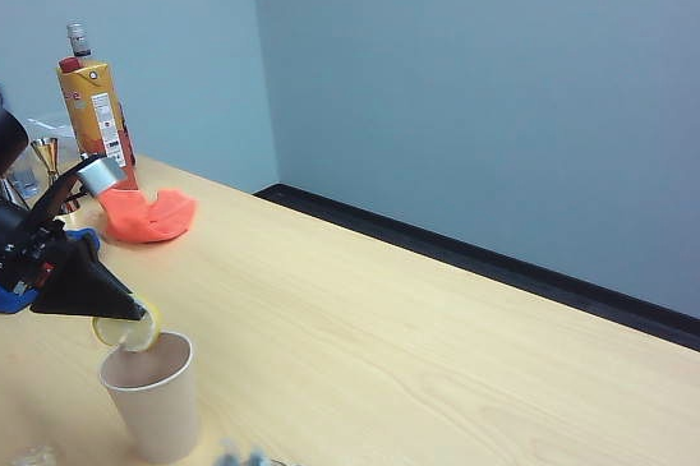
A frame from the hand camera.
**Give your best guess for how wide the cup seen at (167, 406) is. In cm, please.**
About 6.2 centimeters.

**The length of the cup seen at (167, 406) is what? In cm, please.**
About 9.6 centimeters.

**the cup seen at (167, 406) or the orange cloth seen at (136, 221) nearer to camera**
The cup.

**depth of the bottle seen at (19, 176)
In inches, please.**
About 41.1 inches.

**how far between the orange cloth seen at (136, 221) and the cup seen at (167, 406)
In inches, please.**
About 17.4 inches.

